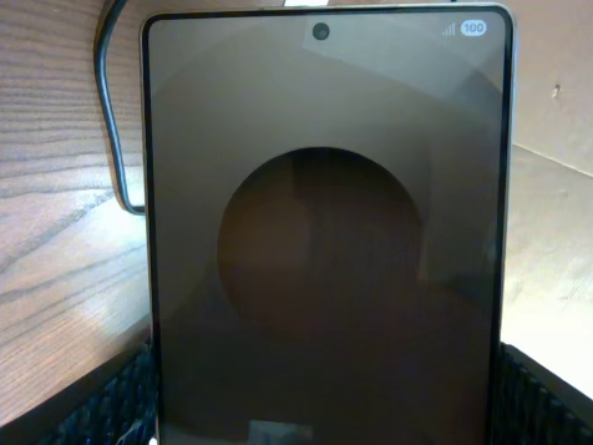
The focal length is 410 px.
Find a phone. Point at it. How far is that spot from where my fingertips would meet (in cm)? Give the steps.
Where the fingertips would meet: pixel (322, 368), depth: about 9.5 cm
Phone: pixel (327, 112), depth: about 8.3 cm
Ahead = object depth - fingertip depth = 8.3 - 9.5 = -1.2 cm
Right of the fingertips: about 0.1 cm
Down from the fingertips: about -5.7 cm
Distance = sqrt(ahead^2 + right^2 + down^2) = sqrt((-1.2)^2 + 0.1^2 + (-5.7)^2) = 5.8 cm
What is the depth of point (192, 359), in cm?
9.1
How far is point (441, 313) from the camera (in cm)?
8.7
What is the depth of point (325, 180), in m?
0.085
